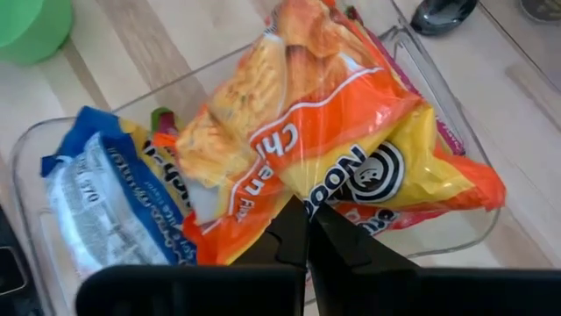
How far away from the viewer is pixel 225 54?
28.6cm

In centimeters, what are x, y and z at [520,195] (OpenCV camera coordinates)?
(20.8, 3.0, 24.6)

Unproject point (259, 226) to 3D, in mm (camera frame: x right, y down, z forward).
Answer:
(-9, 26, 115)

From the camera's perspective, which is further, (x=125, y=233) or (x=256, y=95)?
(x=125, y=233)

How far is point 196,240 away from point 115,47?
10.37 inches

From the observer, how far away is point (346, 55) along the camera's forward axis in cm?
10.4

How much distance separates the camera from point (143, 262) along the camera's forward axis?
5.50 inches

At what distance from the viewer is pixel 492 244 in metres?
0.243

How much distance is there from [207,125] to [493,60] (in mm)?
279

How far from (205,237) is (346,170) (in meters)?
0.072

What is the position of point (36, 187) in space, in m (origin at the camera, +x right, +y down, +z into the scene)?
(-0.245, 0.027, 0.283)

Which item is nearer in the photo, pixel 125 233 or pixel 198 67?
pixel 125 233

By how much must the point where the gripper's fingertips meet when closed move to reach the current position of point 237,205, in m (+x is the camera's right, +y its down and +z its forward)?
(-0.029, 0.001, 0.011)

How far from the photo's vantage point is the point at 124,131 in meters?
0.143

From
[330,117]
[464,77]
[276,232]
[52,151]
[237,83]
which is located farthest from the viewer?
[52,151]

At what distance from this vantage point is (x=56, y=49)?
0.971 feet

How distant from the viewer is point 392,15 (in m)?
0.277

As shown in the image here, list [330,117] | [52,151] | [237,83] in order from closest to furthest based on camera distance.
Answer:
[330,117] < [237,83] < [52,151]

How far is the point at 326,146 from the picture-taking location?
98 millimetres

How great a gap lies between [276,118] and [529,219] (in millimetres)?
263

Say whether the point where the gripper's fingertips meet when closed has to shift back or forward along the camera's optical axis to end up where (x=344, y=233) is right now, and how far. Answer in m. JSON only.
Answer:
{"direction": "back", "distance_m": 0.037}

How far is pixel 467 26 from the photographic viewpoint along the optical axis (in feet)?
0.886

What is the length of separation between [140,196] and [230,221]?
58mm

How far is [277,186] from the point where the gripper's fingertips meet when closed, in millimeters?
15

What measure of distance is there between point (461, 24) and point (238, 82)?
26.1 cm

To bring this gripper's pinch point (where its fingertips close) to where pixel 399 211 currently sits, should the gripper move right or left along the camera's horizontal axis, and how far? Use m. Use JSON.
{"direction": "right", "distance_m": 0.034}

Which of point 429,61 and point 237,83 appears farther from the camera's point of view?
point 429,61
